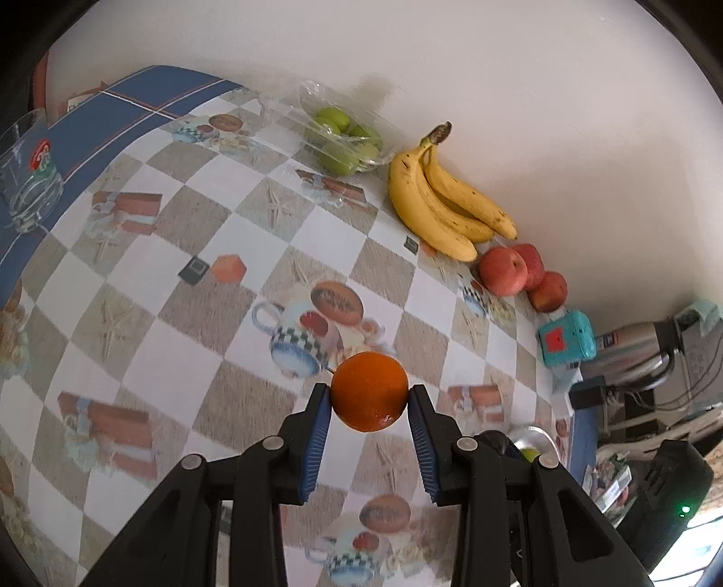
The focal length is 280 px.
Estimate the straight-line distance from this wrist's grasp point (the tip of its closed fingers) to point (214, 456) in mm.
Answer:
132

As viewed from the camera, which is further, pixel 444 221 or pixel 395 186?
pixel 444 221

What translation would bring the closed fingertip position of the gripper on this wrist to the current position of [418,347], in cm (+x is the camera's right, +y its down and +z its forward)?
(5.4, -0.4, 15.2)

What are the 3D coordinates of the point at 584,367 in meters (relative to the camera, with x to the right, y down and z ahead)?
(0.472, 0.108, 0.459)

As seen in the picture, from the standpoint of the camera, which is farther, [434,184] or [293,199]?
[434,184]

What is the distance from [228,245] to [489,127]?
387 millimetres

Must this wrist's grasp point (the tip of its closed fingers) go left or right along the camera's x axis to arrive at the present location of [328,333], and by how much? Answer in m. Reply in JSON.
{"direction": "left", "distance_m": 0.033}

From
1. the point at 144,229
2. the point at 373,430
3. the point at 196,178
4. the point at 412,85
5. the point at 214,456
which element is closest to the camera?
the point at 373,430

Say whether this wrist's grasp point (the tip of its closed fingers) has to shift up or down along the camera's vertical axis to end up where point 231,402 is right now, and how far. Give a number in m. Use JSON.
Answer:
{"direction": "down", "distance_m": 0.029}

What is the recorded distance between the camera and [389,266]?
11.84 inches

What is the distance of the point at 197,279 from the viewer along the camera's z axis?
201 mm

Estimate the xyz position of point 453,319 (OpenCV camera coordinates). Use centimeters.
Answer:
(10.5, 0.2, 32.1)

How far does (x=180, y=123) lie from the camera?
9.22 inches

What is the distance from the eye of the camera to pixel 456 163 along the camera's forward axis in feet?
1.23

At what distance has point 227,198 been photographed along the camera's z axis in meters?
0.23

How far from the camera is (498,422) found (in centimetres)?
30.2

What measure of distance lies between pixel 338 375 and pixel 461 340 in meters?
0.24

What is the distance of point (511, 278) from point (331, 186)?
26.7 centimetres

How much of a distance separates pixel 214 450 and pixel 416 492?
0.18 meters

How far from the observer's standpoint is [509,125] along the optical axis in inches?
11.68

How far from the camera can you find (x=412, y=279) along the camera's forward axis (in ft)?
1.01

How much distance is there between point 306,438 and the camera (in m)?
0.07

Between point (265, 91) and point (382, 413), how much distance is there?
499mm

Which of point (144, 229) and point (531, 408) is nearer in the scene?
point (144, 229)

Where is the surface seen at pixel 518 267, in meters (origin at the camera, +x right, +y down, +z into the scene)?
(0.216, -0.072, 0.348)

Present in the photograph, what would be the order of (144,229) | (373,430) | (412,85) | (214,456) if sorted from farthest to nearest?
1. (412,85)
2. (144,229)
3. (214,456)
4. (373,430)

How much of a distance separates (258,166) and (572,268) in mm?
585
